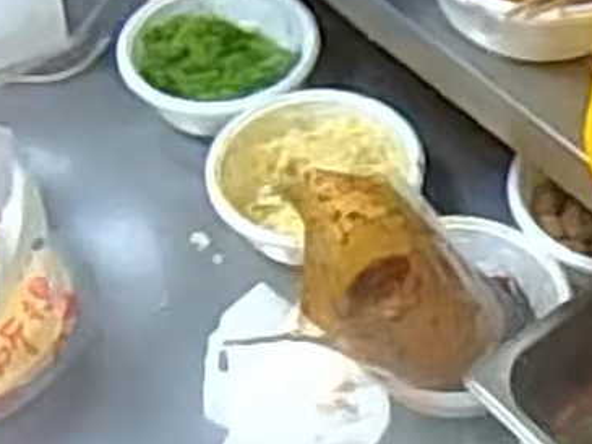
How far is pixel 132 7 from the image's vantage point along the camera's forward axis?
1235 mm

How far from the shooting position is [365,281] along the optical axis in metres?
0.962

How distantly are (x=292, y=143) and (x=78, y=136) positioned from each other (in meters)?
0.253

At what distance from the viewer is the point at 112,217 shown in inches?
49.95

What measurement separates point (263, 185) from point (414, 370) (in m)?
0.276

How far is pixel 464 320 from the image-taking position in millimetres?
896

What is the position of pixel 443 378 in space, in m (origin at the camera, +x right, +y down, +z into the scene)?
(0.102, 0.108, 0.871)

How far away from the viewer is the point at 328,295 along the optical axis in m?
0.902

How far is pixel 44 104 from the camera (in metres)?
1.245

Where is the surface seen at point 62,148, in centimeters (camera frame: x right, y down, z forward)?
(-22.0, -6.9, 126.2)

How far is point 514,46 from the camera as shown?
847mm

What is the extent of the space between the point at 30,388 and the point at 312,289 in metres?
0.230

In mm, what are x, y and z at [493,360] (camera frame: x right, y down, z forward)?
(136, 95, 862)

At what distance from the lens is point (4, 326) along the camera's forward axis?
90.1cm

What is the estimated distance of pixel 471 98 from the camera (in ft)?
2.836

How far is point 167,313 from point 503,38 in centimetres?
37.7
